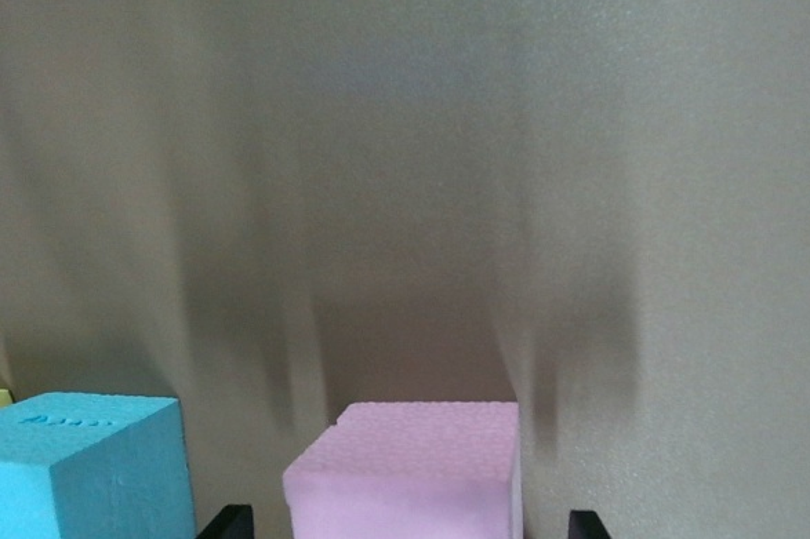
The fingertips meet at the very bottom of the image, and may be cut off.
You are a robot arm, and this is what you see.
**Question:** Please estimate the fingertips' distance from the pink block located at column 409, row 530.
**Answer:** 3.9 cm.

